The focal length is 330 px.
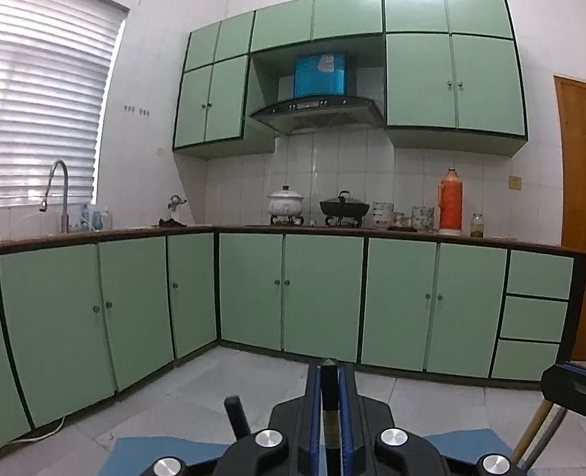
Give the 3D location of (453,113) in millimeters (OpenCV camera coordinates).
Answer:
(819, -695, 1519)

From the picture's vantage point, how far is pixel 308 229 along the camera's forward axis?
1.78 metres

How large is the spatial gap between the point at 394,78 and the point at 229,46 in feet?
4.01

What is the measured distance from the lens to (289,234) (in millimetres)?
1826

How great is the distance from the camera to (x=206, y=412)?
4.159ft

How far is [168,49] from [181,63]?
7.32 inches

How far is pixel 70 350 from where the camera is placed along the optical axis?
1.08 meters

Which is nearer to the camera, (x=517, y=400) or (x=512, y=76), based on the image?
(x=517, y=400)

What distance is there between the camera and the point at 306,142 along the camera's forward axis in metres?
2.34

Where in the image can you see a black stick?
(238,415)

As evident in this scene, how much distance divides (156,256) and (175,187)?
94.8 centimetres

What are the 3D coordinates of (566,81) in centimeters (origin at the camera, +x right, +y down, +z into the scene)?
(183.3, -122.4, 152.9)

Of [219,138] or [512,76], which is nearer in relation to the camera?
[512,76]

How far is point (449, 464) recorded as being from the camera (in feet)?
0.20

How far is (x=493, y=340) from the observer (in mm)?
1374

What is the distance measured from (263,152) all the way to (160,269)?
1265 millimetres

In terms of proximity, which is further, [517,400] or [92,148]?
[92,148]

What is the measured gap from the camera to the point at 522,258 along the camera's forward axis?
131.2cm
